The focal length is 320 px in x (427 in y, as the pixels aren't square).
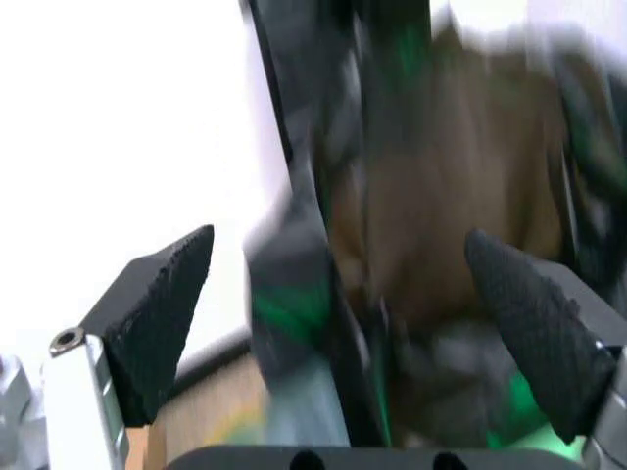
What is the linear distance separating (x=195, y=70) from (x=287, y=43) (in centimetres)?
14.5

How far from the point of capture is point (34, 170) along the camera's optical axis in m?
0.449

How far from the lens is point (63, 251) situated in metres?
0.490

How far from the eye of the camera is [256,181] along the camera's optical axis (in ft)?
1.863

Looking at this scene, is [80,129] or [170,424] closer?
[80,129]

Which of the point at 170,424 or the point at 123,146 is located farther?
the point at 170,424

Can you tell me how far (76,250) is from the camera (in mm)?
496

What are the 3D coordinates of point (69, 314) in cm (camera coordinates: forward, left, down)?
(51.8, 39.9, 9.8)

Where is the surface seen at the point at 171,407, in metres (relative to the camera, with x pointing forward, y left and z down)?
(0.577, 0.255, 0.237)

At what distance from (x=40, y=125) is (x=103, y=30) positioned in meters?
0.133

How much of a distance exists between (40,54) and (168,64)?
155 mm

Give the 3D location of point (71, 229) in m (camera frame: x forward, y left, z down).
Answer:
(0.486, 0.371, -0.007)

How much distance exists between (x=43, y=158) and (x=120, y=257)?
0.483 ft

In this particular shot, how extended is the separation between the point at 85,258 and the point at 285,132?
14.00 inches

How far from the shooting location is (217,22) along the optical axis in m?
0.478

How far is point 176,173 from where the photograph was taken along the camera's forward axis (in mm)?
518

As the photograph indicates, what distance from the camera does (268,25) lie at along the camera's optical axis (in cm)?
46.4

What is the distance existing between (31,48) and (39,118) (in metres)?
0.067

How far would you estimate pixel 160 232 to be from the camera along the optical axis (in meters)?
0.534

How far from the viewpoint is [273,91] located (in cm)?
50.1
